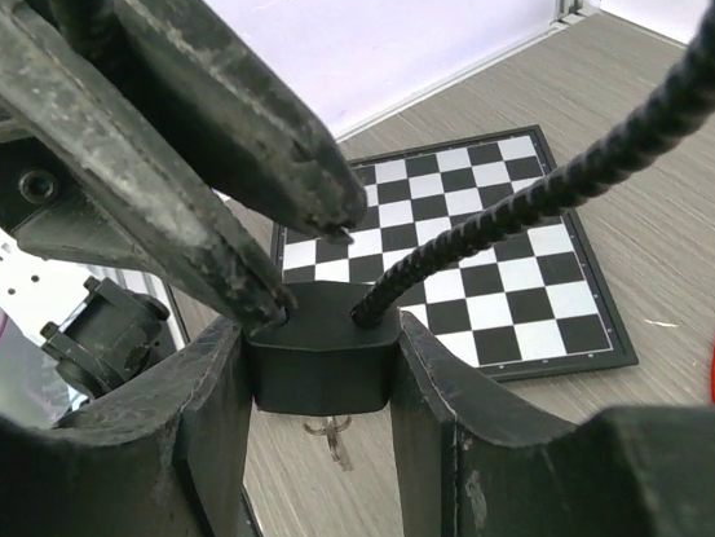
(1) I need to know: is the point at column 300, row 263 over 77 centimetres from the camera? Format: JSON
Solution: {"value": false}
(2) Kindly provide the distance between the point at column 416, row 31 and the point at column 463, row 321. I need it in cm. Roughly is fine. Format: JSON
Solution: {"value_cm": 48}
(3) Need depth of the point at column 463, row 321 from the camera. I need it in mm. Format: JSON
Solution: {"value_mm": 503}
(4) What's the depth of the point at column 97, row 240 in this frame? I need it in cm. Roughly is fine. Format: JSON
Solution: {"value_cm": 9}
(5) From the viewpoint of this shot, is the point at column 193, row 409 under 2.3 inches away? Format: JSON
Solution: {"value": false}
